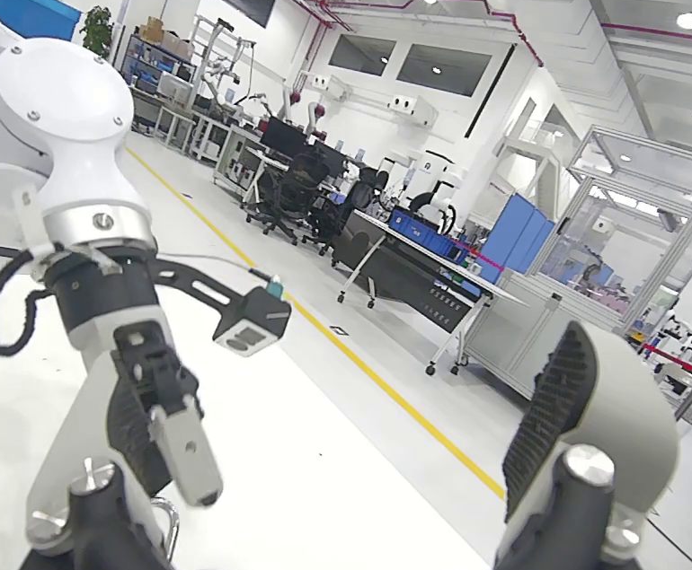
Prompt: Estimate how far from the lens pixel 262,225 is.
Response: Estimated at 485 cm.

Prompt: Pixel 281,65 closer than 900 cm to the lens?
Response: yes

Prompt: Say which is more distant from the camera: pixel 463,276 or pixel 114,50.
Response: Pixel 114,50, I'd say.

Prompt: depth from camera for pixel 584,314
Response: 281 cm.

